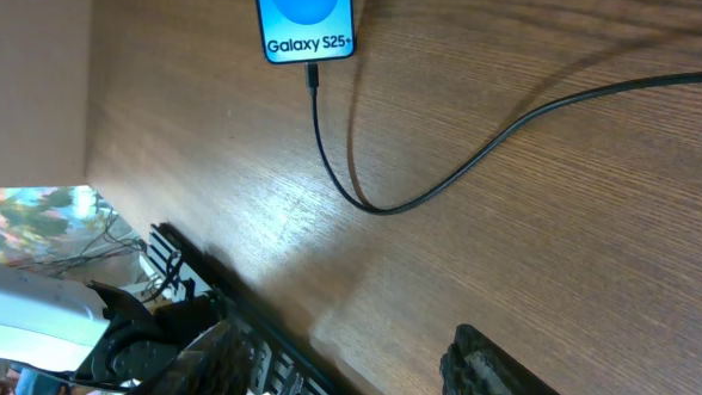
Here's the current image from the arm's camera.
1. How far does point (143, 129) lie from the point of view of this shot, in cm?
Around 59.6 cm
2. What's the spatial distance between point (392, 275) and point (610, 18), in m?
Around 0.223 m
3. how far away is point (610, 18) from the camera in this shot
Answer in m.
Around 0.215 m
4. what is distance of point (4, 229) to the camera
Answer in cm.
Around 205.7 cm
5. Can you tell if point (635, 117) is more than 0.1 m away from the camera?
Yep
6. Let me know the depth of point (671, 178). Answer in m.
Around 0.202 m
